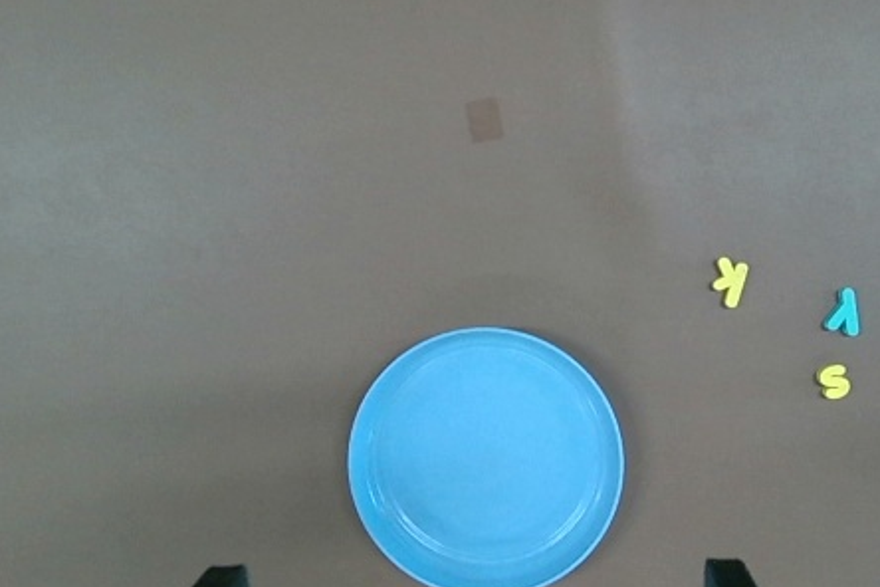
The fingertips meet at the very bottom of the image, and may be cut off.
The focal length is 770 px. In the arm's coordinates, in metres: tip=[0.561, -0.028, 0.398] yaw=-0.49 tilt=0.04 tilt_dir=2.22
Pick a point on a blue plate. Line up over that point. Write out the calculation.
Blue plate: at (486, 457)
Where the gripper would land: (535, 331)
Offset right in the image ≈ -0.039 m
Offset up in the image ≈ -0.091 m
Image right, in the arm's axes = (cos(yaw), sin(yaw)) = (cos(-0.49), sin(-0.49)) = (0.882, -0.471)
Image up, in the arm's axes = (-sin(yaw), cos(yaw)) = (0.471, 0.882)
Move = offset right * image right + offset up * image up = -0.039 * (0.882, -0.471) + (-0.091) * (0.471, 0.882) = (-0.077, -0.062) m
Goal = tip + move = (0.561, -0.028) + (-0.077, -0.062) = (0.484, -0.090) m
Distance to move = sqrt((-0.077)^2 + (-0.062)^2) = 0.099 m
Lined up to begin with (within 0.02 m)? 0.099 >= 0.02, so no
